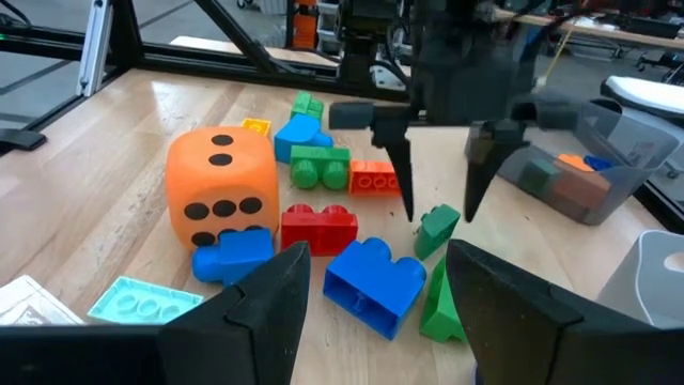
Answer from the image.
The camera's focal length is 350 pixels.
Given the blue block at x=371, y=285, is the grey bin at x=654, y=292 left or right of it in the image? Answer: Right
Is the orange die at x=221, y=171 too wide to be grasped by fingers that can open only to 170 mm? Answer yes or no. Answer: No
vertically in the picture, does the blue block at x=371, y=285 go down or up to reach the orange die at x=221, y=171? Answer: Up
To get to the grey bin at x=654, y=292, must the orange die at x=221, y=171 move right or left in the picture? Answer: Right
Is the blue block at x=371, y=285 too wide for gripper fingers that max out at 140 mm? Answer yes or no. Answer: No
